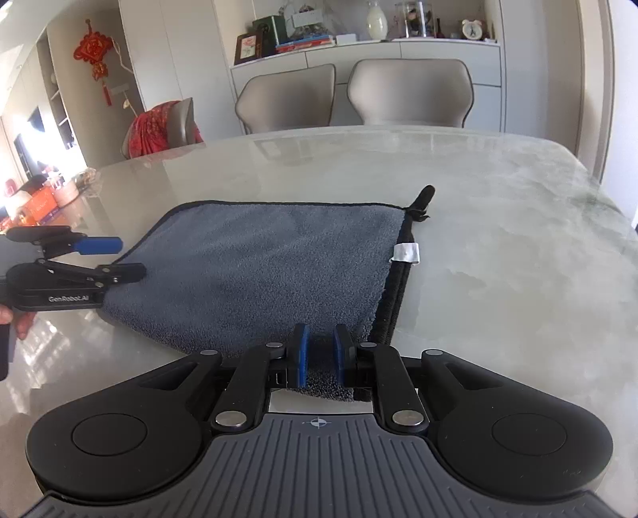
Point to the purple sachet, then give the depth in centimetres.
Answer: Purple sachet not visible.
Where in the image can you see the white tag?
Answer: (407, 253)
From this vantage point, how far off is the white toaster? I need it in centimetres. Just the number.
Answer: Not in this picture.
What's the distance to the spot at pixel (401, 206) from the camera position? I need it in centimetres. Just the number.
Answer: 28.7
